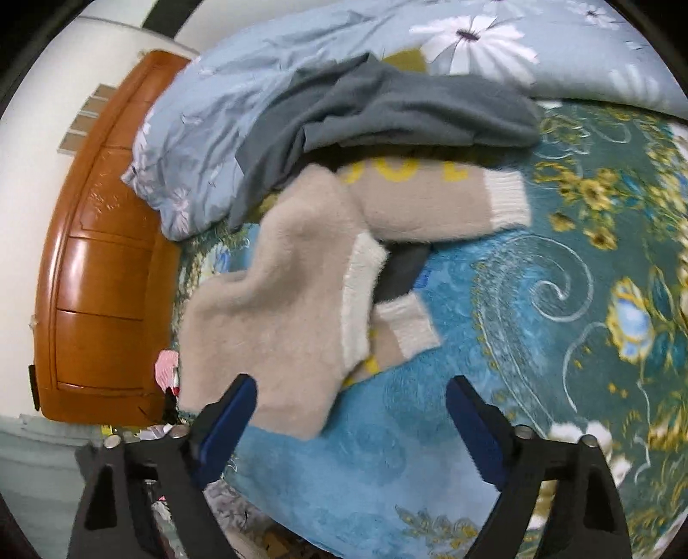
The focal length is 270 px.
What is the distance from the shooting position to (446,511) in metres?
0.24

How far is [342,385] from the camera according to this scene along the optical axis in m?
0.35

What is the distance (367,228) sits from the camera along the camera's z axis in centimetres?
26.8

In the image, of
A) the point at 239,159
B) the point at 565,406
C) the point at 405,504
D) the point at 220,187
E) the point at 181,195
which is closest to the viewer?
the point at 565,406

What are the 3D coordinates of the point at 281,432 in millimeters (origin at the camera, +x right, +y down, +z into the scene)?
(-91, 181, 318)

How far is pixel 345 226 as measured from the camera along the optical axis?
261 millimetres

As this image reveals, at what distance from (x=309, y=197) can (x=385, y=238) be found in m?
0.10

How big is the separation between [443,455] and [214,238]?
30.43 inches

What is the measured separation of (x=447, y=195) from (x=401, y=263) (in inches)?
3.96

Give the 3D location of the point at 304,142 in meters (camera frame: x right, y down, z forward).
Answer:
(-0.055, -0.190, 0.277)

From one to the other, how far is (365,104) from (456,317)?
0.898 feet

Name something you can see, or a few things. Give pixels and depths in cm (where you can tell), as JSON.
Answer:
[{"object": "blue floral blanket", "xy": [430, 452], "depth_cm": 27.9}, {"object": "light blue daisy quilt", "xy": [223, 99], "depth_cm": 49.4}, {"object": "wooden headboard", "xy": [103, 266]}, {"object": "beige fuzzy sweater", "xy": [274, 309], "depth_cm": 28.4}, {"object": "grey garment", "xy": [387, 107], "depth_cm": 21.9}]

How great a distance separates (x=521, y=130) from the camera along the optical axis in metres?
0.21

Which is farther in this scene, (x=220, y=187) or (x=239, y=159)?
(x=220, y=187)

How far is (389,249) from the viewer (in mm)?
317

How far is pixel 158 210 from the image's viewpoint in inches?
30.19

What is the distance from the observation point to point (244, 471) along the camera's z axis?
0.49 m
